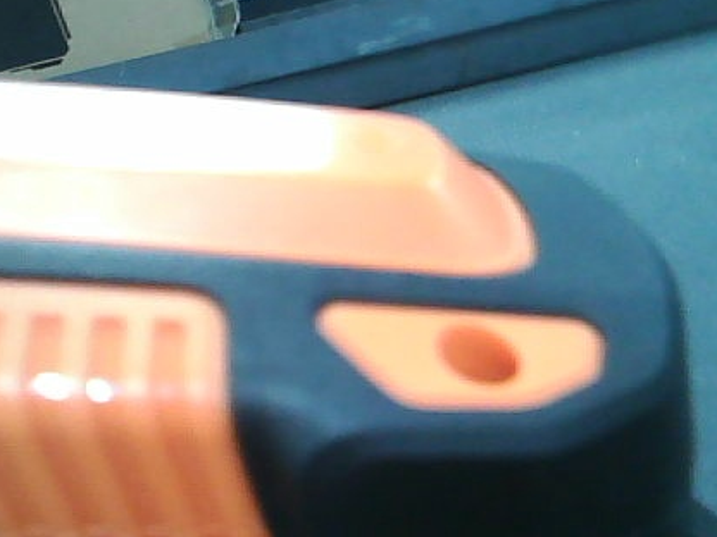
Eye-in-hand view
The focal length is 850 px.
Q: For my depth test, please say which of the scanner gun at [230, 353] and the spot at [642, 150] is the farther object. Reply in plain English.
A: The farther one is the spot at [642, 150].
Q: Need depth of the spot at [543, 97] from the camera. Reply in plain English.
A: Its depth is about 63.6 centimetres.
Q: Please tell me the depth of the spot at [486, 370] as seen from the camera. Reply in plain English.
A: About 6.2 centimetres.
Q: Determine whether the spot at [452, 61] is located at a distance greater than 50 centimetres from the camera. Return a boolean.
A: true
Q: I need to know if the spot at [223, 49] is closer than 100 centimetres to the camera. Return a boolean.
A: true
Q: Camera-to-spot at [547, 498] range? Reply in plain English.
A: 5.8 centimetres.
Q: The spot at [585, 16]: less than 49 centimetres from camera? Return a boolean.
A: false
Q: how far is it the spot at [585, 16] to the scanner gun at [230, 353]
Reply in plain English.
A: Around 65.1 centimetres, point to point.
